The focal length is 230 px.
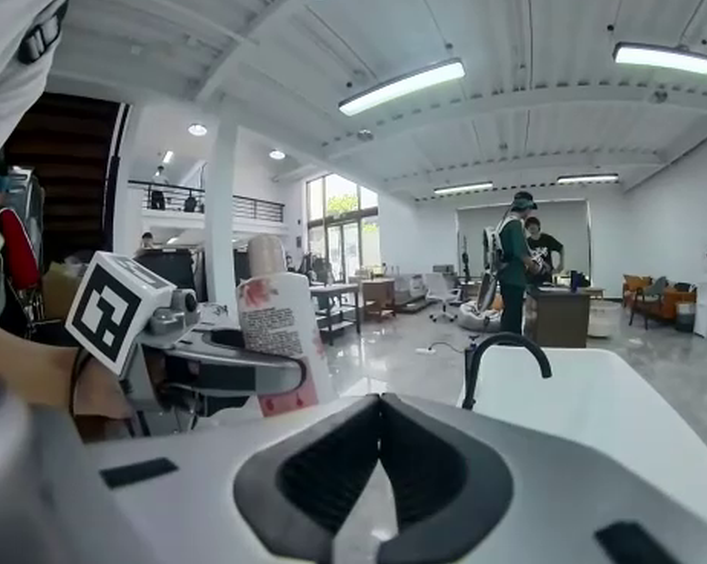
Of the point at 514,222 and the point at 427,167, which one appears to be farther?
the point at 427,167

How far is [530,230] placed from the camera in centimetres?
263.6

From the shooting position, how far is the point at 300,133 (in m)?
2.96

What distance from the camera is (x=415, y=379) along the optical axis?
2049 millimetres

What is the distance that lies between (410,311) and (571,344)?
11.883 feet

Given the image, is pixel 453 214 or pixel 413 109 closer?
pixel 413 109

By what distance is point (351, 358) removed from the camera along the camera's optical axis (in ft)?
8.99

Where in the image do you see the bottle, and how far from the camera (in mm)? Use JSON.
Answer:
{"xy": [280, 337], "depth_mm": 183}

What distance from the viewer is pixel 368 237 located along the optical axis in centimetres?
537.4

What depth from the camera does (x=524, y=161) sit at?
3.23 meters

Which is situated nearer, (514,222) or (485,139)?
(514,222)

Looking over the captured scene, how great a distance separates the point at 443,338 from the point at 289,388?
332.2 cm

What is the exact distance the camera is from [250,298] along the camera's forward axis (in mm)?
183

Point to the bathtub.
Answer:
(606, 418)

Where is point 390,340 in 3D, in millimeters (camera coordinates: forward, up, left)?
(3279, -860, -543)

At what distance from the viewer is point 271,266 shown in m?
0.20

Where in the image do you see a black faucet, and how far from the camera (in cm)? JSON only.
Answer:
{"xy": [475, 369], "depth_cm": 54.8}

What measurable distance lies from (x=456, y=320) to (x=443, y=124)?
10.665ft

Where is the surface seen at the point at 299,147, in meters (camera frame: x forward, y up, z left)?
(2.986, 1.902, 0.805)

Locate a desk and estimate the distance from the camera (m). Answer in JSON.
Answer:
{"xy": [557, 314], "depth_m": 1.563}

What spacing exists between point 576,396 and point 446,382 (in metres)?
1.20
